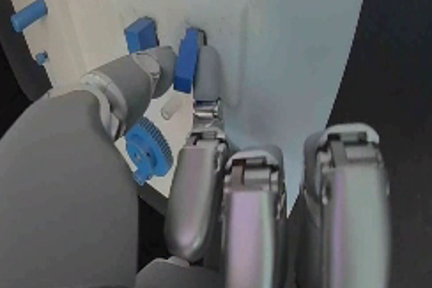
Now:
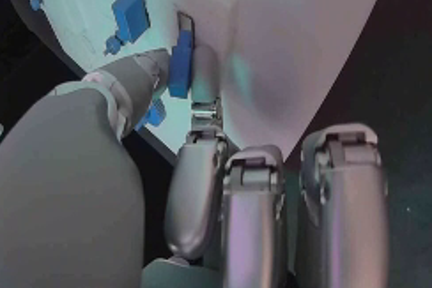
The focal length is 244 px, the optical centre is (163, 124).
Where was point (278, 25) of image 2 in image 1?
[286, 19]
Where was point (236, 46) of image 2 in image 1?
[246, 56]
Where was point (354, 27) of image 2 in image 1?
out of view
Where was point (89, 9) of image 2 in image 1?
[95, 58]
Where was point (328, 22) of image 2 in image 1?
[329, 0]
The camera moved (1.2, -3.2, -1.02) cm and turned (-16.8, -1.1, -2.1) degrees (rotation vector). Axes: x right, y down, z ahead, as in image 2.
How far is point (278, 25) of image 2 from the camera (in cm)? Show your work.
Same point in image 1: (286, 19)
Lens distortion: too large to triangulate
Depth ≈ 9.9 cm
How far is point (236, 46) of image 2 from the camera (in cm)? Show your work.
Same point in image 1: (246, 56)
Lens distortion: too large to triangulate
Depth ≈ 12.7 cm
